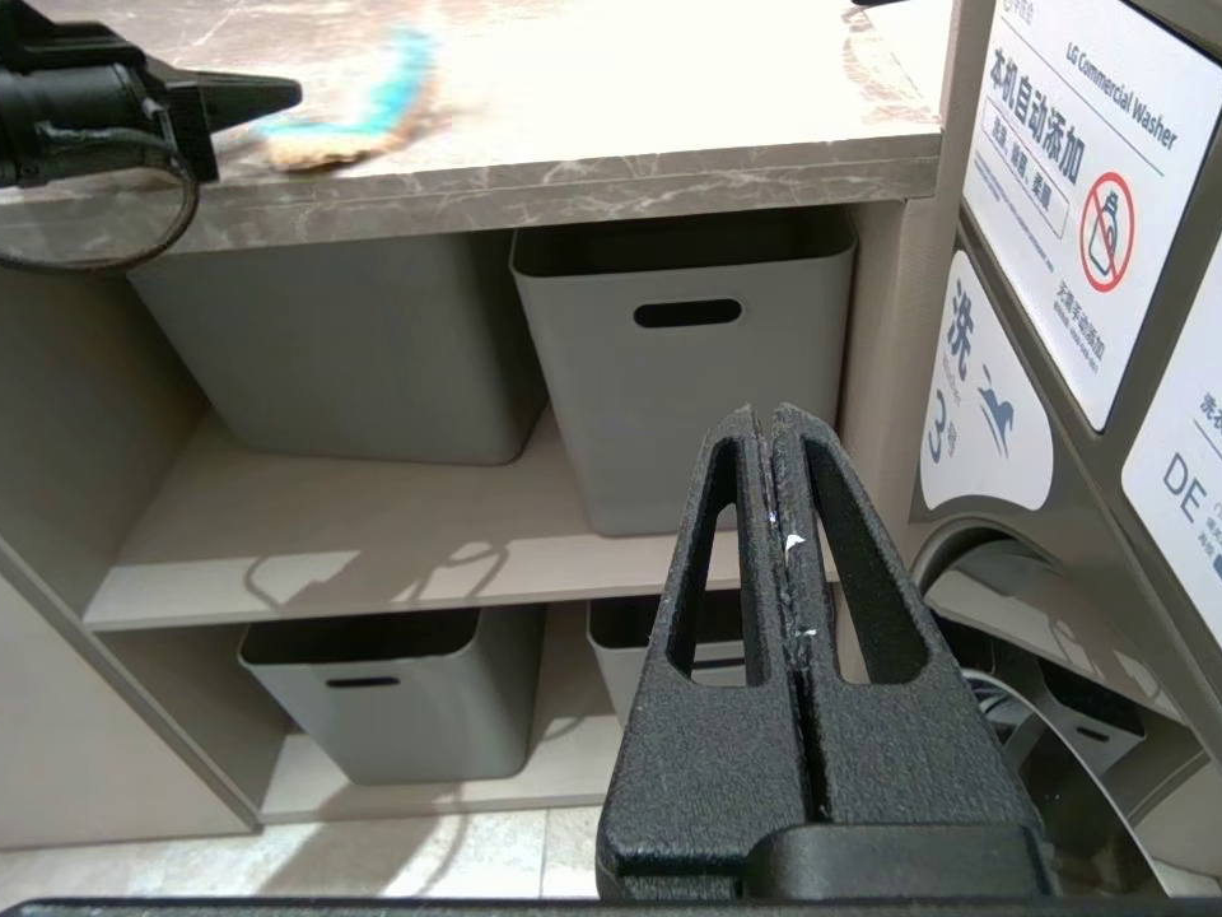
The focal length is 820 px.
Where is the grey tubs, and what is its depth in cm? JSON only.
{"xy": [684, 369], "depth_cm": 64.0}
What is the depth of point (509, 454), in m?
0.858
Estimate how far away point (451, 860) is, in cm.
99.9
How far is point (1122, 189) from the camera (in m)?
0.223
